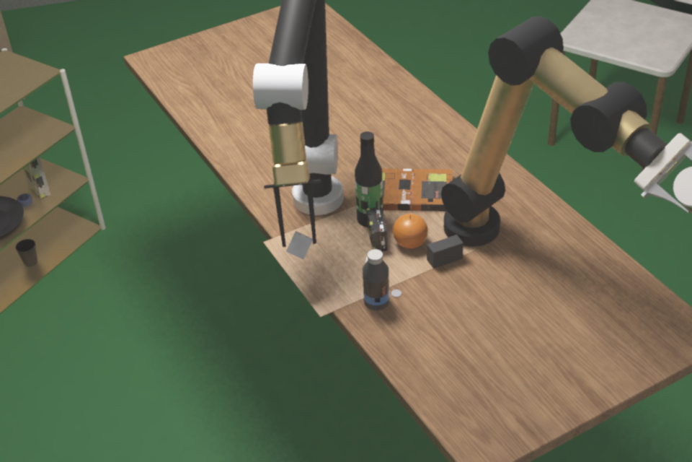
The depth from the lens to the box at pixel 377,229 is 7.4 feet.
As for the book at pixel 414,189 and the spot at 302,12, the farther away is the book at pixel 414,189.
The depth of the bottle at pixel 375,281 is 6.9 feet.
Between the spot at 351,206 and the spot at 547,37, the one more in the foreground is the spot at 547,37.
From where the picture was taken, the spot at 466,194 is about 7.2 feet away.
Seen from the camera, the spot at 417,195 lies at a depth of 7.8 feet.
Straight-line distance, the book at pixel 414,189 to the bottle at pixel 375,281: 1.3 feet.
